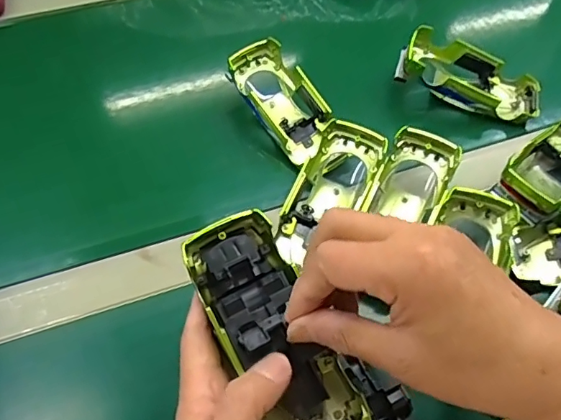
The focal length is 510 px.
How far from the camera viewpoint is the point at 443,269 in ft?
0.685

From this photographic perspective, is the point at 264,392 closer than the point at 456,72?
Yes

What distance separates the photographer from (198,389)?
0.246 meters

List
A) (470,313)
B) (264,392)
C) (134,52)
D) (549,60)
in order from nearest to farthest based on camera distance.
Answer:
(470,313)
(264,392)
(134,52)
(549,60)

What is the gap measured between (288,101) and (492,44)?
66.8 cm

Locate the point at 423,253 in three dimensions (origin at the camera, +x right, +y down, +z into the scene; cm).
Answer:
(6.0, 1.8, 21.4)

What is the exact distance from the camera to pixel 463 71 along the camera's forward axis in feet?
1.620

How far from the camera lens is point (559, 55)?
2.920ft

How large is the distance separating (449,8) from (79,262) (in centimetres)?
90.0

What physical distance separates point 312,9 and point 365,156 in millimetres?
297

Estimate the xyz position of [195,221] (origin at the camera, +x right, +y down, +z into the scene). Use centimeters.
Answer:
(-7.3, 1.0, 43.4)

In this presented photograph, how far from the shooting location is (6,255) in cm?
40.8

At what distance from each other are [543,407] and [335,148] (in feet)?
0.821

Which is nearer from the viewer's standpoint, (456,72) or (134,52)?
(456,72)

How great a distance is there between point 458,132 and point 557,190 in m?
0.106

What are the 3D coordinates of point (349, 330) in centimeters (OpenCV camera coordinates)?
(3.3, 5.7, 24.1)

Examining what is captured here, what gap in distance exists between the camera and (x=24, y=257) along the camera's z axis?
40.3 centimetres

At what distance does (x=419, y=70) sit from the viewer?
0.452 meters

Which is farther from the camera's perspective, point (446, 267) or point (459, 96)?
point (459, 96)

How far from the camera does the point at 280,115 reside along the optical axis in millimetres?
468

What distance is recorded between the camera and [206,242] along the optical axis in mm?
289

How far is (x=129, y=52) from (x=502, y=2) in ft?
2.242

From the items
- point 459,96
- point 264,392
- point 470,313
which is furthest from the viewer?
point 459,96
